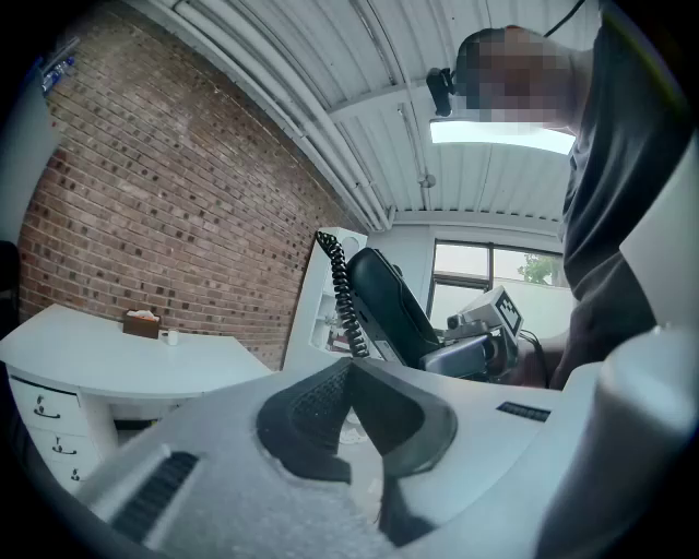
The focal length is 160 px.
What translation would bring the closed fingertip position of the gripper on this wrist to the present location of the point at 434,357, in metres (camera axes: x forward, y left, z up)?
(0.024, -0.072, -0.022)

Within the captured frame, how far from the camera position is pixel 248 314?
1212 millimetres

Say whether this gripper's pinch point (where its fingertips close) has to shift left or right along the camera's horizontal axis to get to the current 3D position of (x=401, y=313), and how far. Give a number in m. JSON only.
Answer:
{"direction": "right", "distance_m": 0.045}

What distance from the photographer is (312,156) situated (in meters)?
1.538

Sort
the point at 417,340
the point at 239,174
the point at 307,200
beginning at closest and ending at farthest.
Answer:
1. the point at 417,340
2. the point at 239,174
3. the point at 307,200

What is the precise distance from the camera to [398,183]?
213.8 cm

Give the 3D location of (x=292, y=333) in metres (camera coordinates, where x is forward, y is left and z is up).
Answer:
(1.526, 0.549, -0.564)

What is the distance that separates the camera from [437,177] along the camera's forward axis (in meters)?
1.824

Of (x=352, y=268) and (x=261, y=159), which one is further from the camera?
(x=261, y=159)

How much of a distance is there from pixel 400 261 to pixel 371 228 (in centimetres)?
75.1

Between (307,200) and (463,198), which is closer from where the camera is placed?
(307,200)

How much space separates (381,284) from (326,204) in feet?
6.453

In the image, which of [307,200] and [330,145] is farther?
[307,200]

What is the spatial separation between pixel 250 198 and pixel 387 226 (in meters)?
2.004

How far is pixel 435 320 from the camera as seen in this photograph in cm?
236.6

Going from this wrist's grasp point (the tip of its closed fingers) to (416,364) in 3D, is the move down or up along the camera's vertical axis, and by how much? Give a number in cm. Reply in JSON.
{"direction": "down", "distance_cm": 3.7}

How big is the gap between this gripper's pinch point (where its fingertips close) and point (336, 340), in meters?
1.462

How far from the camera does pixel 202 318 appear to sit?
896mm

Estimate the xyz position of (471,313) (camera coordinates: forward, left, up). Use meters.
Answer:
(0.193, -0.169, -0.052)

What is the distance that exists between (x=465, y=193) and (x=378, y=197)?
1296mm

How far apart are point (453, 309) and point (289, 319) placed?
92.64 inches

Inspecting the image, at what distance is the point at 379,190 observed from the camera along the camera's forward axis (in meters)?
2.316

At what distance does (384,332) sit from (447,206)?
291.2 cm

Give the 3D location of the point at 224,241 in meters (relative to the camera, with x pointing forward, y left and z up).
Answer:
(0.996, 0.874, 0.244)

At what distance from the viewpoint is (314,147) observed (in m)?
1.373

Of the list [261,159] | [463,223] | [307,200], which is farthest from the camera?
[463,223]

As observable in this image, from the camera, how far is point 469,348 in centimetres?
13.7
